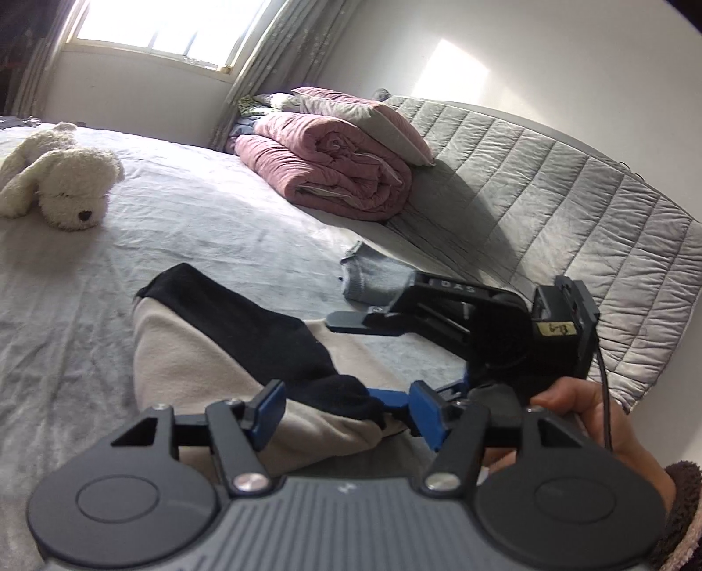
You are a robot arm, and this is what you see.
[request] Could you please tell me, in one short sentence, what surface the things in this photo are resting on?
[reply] They are resting on a bed with a wrinkled grey sheet.
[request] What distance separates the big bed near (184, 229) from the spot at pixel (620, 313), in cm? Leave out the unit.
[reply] 101.3
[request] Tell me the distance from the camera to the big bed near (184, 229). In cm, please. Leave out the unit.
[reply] 47.8
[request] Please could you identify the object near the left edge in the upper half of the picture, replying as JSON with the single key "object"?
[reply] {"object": "cream-coloured stuffed animal"}
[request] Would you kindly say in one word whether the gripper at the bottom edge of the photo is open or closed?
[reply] Open
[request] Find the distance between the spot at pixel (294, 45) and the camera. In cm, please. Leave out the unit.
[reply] 182.8
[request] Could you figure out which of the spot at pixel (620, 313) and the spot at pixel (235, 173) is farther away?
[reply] spot at pixel (235, 173)
